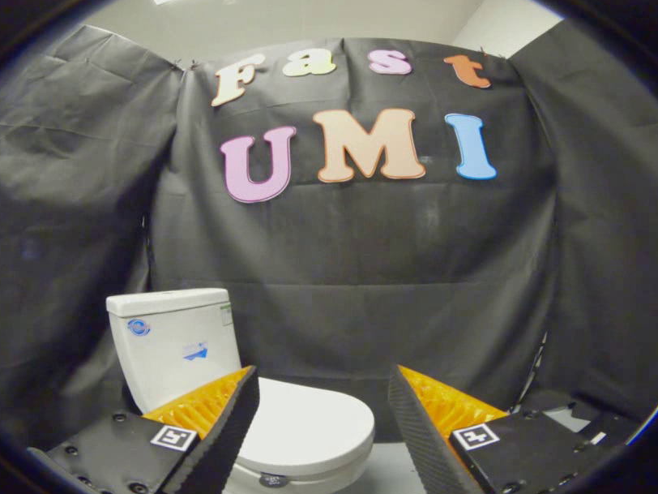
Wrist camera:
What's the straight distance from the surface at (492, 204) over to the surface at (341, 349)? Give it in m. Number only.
0.765
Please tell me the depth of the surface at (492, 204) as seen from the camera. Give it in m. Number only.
0.780
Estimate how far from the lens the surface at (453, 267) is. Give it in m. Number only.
0.806
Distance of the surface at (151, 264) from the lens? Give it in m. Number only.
0.856
